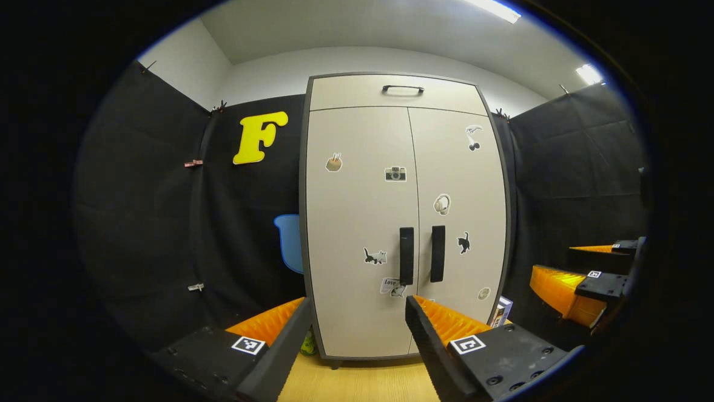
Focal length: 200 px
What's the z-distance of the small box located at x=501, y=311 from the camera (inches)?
15.8 inches
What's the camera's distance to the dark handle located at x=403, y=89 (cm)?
45.6 centimeters
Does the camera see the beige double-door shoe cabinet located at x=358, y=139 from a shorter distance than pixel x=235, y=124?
yep
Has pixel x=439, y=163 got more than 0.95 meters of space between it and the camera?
nope
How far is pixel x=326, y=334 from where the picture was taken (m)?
0.429 meters
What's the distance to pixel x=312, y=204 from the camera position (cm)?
43.8 centimeters
